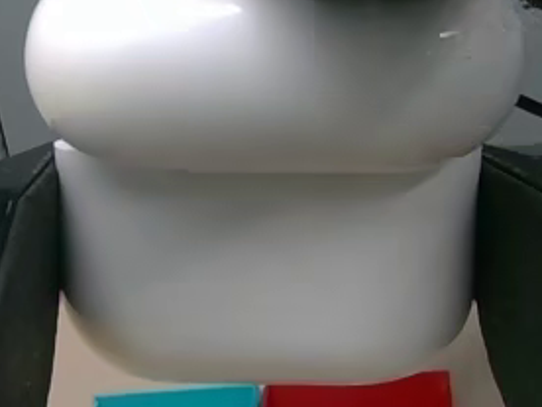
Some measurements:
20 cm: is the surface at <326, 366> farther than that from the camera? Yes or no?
no
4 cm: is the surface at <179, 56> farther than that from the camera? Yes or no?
yes
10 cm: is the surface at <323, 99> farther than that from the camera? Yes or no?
no
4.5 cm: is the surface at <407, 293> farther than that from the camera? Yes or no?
yes
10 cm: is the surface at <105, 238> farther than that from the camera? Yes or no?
no
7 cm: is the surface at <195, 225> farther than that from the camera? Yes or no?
yes
